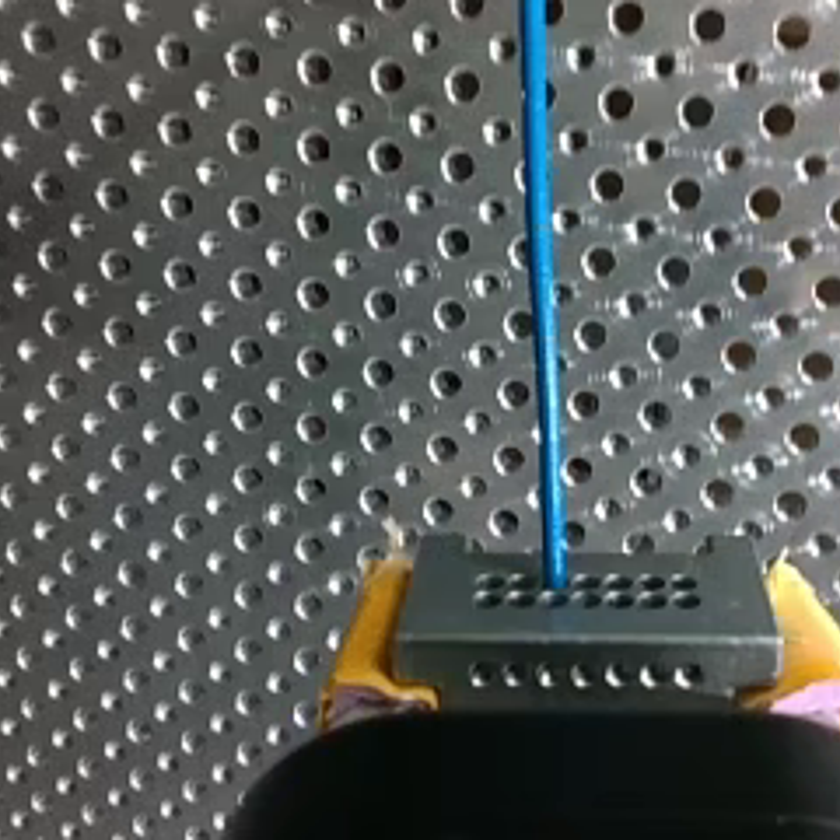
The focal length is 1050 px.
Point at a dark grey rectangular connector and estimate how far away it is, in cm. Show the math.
Pixel: (656, 635)
Endpoints: (400, 622), (775, 626)
Size in the image = sqrt((775 - 400)^2 + (626 - 622)^2) = 375 px
Real size: about 4.1 cm
Depth = focal length * real size / size in the image = 1050 * 4.1 / 375 = 11.5 cm
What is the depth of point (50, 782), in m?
0.377
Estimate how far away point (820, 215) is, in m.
0.264
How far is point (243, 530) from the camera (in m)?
0.329
